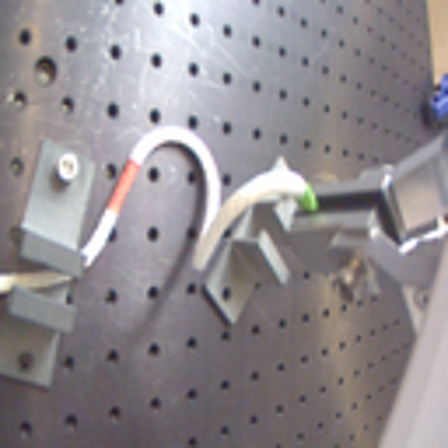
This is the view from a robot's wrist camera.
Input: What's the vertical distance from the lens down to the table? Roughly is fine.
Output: 186mm
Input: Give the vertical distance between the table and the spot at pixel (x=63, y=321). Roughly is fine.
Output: 28mm
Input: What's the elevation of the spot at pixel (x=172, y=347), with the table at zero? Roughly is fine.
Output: 0mm
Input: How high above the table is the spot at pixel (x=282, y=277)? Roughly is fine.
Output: 29mm
